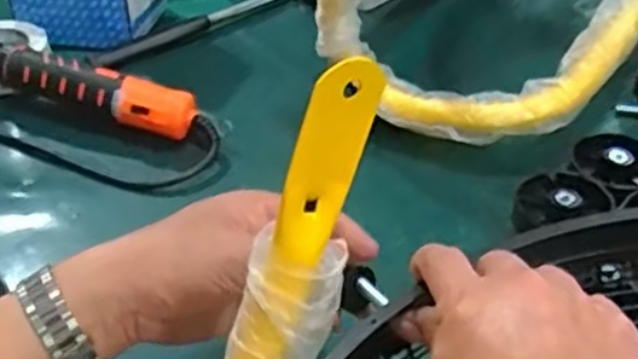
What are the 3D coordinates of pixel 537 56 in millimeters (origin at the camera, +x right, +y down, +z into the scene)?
(219, -124, 811)

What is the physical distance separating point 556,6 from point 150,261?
0.621 meters

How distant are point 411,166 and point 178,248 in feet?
0.990

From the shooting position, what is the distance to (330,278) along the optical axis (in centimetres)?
33.1

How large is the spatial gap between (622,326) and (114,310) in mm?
240

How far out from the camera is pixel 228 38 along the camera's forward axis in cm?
84.5

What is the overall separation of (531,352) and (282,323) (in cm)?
9.9

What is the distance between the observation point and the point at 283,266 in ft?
1.073

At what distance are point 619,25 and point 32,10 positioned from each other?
57.6 cm

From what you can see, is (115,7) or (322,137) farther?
(115,7)

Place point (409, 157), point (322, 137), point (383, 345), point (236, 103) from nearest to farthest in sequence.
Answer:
point (322, 137), point (383, 345), point (409, 157), point (236, 103)

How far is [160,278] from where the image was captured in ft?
1.325

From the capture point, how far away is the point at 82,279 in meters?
0.405

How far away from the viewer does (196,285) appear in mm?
401

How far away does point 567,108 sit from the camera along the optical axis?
63.4 centimetres

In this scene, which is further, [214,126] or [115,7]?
[115,7]

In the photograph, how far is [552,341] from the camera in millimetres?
307

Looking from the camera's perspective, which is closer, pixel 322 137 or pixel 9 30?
pixel 322 137

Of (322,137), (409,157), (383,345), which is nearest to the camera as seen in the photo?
(322,137)

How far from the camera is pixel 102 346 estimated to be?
41.5 centimetres

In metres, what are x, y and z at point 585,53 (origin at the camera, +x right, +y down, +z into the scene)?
(0.218, -0.103, 0.664)

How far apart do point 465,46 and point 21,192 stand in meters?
0.450

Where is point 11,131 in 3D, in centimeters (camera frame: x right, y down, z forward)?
(-28.2, -4.4, 72.1)
